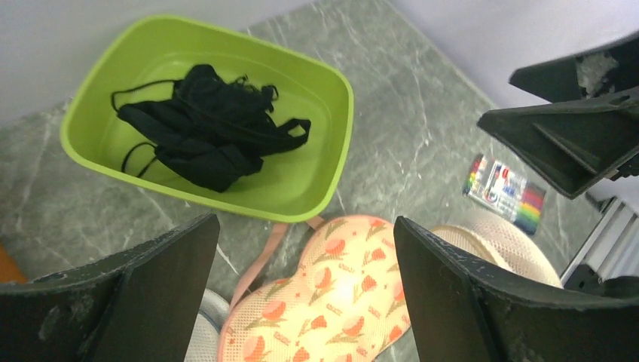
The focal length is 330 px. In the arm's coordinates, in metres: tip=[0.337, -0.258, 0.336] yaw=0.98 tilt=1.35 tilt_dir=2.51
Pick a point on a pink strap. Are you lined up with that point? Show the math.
Pink strap: at (278, 231)
Going straight down, the gripper lands at: (270, 297)
Error right in the picture ≈ 0.007 m
Error up in the picture ≈ 0.095 m
Picture right, in the arm's axes = (cos(yaw), sin(yaw)) = (cos(0.98), sin(0.98)) = (0.557, 0.830)
Picture up, in the arm's axes = (-sin(yaw), cos(yaw)) = (-0.830, 0.557)
Move = error right × picture right + error up × picture up = 0.007 × (0.557, 0.830) + 0.095 × (-0.830, 0.557) = (-0.075, 0.059) m
Target = tip + move = (0.337, -0.258) + (-0.075, 0.059) = (0.262, -0.199) m
Distance to move = √((-0.075)² + 0.059²) = 0.095 m
Lined up (within 0.02 m)? 0.095 ≥ 0.02, so no
